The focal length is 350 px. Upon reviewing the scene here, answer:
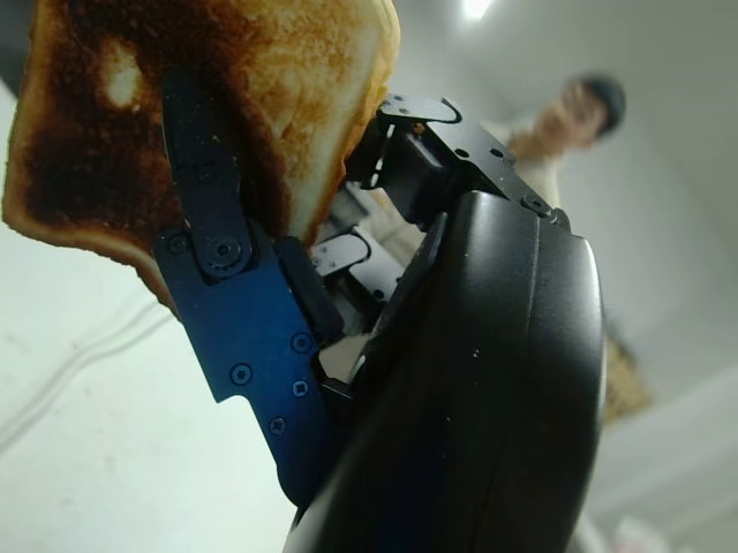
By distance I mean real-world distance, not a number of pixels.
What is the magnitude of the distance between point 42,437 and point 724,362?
4185mm

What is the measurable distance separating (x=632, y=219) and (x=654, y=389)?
153.0 cm

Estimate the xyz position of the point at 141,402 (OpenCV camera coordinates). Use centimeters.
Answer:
(-21.5, 13.3, 34.5)

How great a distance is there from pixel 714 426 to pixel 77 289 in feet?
13.163

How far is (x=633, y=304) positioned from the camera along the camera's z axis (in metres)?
3.281

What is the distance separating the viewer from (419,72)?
11.475 feet

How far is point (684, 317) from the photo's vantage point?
3.168m

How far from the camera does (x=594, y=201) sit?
3.071 metres

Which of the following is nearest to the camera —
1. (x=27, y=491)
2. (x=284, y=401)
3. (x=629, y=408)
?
(x=284, y=401)

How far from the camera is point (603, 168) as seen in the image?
293.8 centimetres

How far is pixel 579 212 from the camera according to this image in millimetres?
3136

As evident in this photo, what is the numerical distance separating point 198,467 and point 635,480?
3.793m

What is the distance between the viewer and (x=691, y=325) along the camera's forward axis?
308.4 centimetres

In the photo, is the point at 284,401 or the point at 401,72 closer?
the point at 284,401

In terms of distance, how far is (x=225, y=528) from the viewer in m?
0.331

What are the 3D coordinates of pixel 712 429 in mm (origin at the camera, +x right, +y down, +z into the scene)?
(2790, 1246, 2609)

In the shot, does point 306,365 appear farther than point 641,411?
No

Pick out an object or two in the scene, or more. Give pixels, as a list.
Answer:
- person (577, 114)
